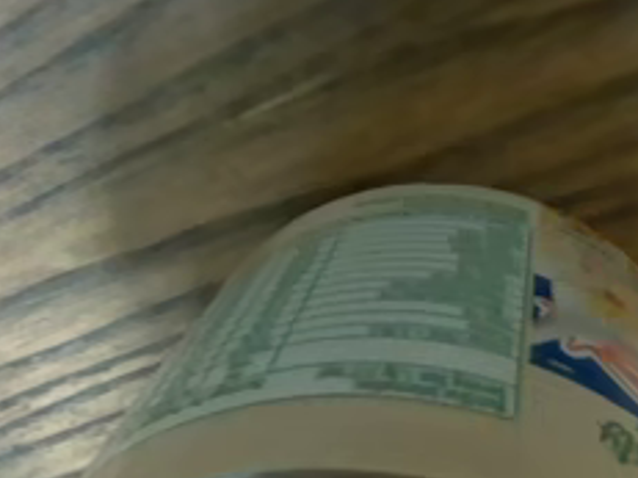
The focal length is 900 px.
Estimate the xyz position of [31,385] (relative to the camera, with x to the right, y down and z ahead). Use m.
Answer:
(-0.042, 0.022, 0.139)

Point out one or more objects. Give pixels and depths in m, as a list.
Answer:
- jar (418, 343): 0.070 m

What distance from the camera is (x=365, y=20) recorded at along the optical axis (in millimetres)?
105

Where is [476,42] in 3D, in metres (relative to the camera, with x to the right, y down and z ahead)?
(0.018, -0.023, 0.103)

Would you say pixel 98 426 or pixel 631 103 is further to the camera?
pixel 98 426

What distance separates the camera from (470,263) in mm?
82

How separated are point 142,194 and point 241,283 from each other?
2.8 cm

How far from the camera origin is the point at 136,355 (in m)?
0.132

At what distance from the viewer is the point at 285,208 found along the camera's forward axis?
0.386 ft

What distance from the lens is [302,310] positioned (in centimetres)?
7.9

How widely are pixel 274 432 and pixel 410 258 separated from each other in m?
0.027

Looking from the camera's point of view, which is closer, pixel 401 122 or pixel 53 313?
pixel 401 122

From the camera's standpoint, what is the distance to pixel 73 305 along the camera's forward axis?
5.16 inches

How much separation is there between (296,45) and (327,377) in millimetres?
53

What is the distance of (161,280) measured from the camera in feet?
0.414

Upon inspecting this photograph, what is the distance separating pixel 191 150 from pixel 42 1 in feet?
0.079

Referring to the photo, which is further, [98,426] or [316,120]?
[98,426]

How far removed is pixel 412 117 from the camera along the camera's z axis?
10.9 centimetres
